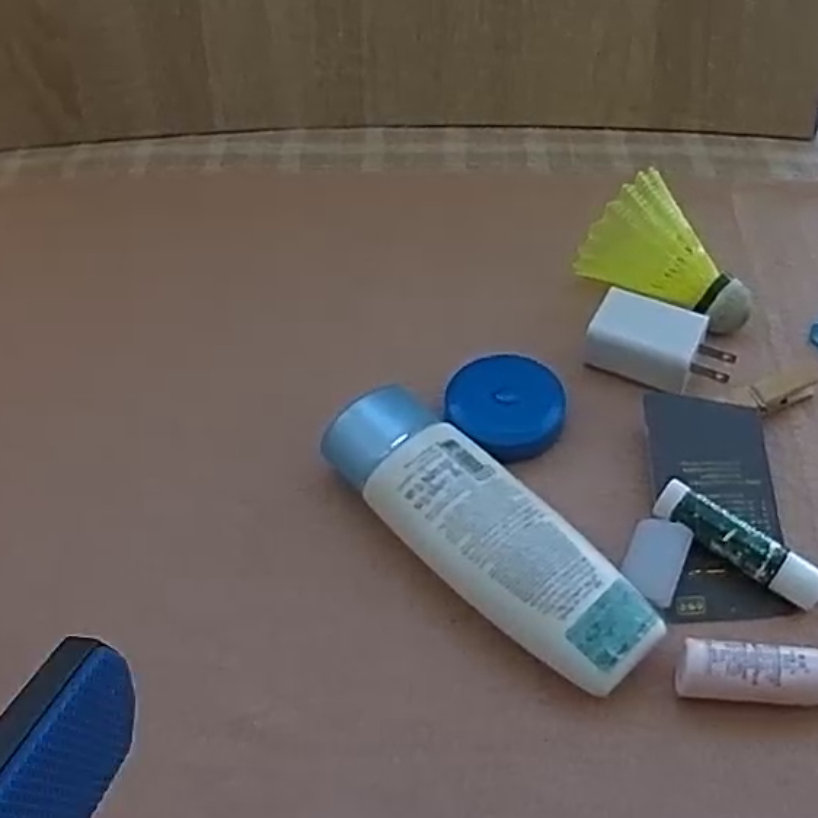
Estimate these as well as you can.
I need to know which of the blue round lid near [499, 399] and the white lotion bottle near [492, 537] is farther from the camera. the blue round lid
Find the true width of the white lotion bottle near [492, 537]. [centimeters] 4.3 cm
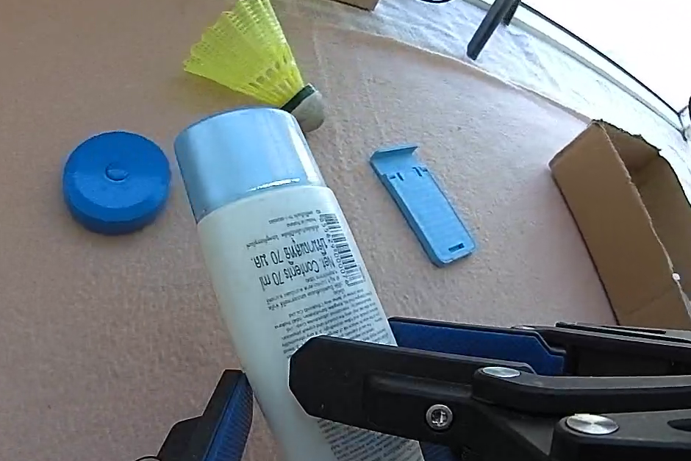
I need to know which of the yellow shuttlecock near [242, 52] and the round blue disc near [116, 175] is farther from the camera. the yellow shuttlecock
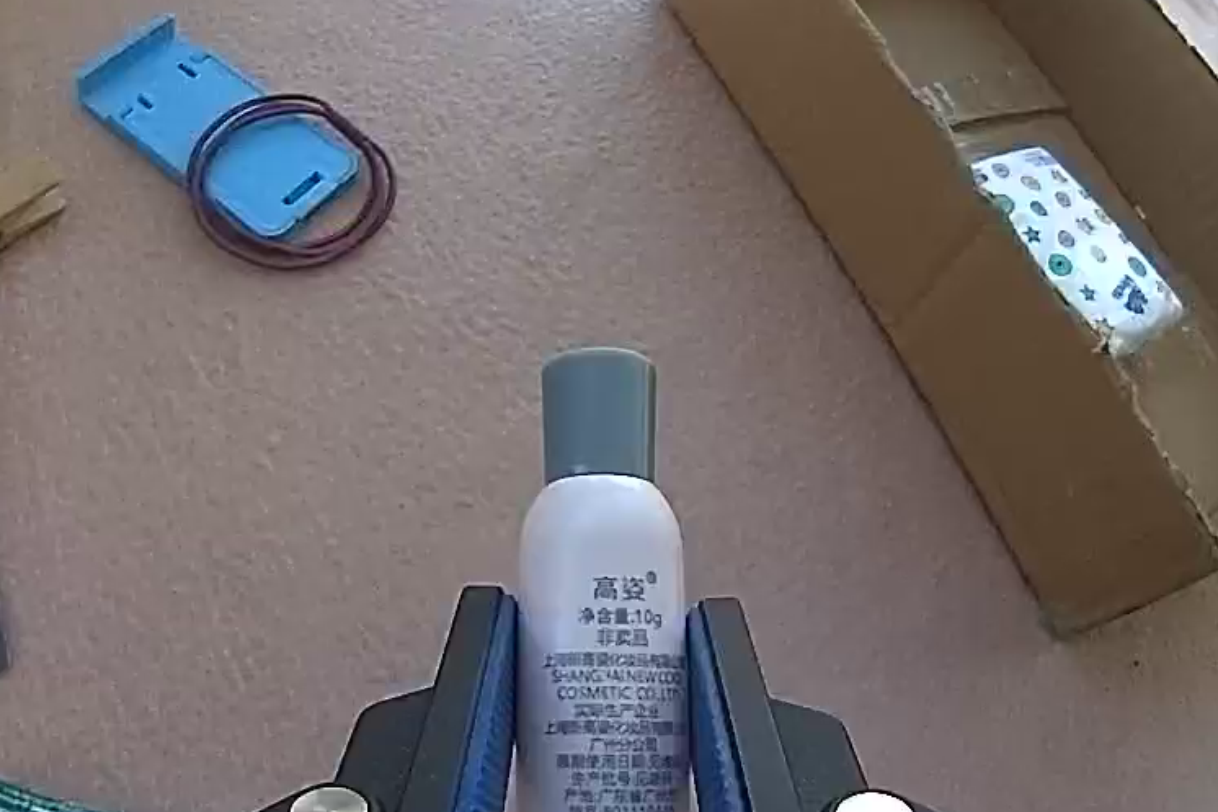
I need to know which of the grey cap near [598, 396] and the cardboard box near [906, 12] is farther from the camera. the cardboard box
